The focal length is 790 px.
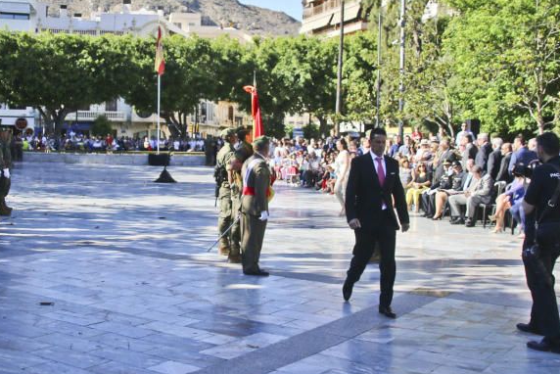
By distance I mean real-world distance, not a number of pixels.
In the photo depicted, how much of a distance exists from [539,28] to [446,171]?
8.76m

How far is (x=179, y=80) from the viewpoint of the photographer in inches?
2033

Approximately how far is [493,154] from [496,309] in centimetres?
802

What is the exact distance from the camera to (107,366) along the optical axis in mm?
6140

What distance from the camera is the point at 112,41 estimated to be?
1983 inches

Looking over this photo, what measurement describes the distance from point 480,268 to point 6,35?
41.9 meters

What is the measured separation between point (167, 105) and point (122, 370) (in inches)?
1881

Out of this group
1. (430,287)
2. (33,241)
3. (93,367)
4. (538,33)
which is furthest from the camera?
(538,33)

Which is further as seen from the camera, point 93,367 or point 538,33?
point 538,33

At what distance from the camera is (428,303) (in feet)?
29.6

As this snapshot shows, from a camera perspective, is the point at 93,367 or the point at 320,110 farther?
the point at 320,110

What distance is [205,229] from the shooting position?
48.8 ft

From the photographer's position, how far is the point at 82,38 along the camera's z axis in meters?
49.2

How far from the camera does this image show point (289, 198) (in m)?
23.3

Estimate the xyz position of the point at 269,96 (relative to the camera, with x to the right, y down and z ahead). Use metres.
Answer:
(-0.72, -6.27, 54.56)

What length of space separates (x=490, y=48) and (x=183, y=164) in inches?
783

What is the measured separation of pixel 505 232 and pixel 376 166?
850 cm

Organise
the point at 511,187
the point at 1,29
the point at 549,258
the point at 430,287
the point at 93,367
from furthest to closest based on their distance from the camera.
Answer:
1. the point at 1,29
2. the point at 511,187
3. the point at 430,287
4. the point at 549,258
5. the point at 93,367

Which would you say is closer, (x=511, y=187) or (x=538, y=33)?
(x=511, y=187)

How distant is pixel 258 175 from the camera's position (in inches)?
399

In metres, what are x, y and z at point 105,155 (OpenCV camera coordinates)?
(-9.74, -1.76, 43.38)

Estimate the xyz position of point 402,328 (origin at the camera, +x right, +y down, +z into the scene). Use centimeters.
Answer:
(116, 135, 781)

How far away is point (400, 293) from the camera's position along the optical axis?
31.1 feet
